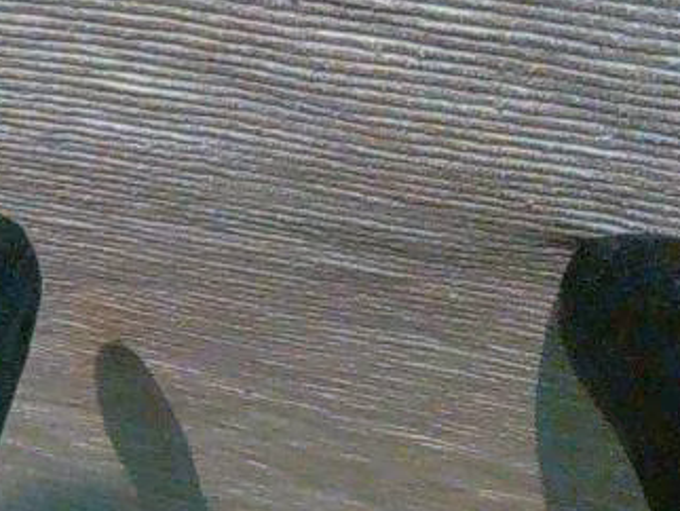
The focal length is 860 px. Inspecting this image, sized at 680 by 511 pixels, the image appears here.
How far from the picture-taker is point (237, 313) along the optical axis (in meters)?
0.121

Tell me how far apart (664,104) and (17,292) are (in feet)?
0.231

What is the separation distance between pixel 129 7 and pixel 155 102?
12mm

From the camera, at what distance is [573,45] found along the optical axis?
0.278 feet

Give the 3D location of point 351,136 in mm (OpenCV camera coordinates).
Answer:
(1, -13, 95)

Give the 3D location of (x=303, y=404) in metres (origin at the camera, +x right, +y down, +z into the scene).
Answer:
(-0.006, 0.023, 0.135)

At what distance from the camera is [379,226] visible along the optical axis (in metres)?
0.105

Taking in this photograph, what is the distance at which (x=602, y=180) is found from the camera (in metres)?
0.095

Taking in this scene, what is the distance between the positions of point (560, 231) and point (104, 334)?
71 millimetres

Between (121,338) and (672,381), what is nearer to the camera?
(672,381)

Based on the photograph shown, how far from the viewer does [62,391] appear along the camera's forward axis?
14.7 centimetres

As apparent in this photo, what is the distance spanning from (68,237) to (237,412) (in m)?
0.043

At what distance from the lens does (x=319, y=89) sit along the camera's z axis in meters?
0.092

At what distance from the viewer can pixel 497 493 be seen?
142 mm

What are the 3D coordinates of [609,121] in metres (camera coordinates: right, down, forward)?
(0.027, -0.014, 0.090)

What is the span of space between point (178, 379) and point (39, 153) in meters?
0.048

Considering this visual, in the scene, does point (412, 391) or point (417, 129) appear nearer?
point (417, 129)

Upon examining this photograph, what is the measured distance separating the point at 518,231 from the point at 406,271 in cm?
1.5

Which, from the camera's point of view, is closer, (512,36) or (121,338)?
(512,36)

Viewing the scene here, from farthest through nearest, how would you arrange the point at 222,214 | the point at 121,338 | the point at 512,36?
the point at 121,338
the point at 222,214
the point at 512,36

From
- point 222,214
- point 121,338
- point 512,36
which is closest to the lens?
point 512,36

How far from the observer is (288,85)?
0.302 ft

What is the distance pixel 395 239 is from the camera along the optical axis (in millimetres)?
106
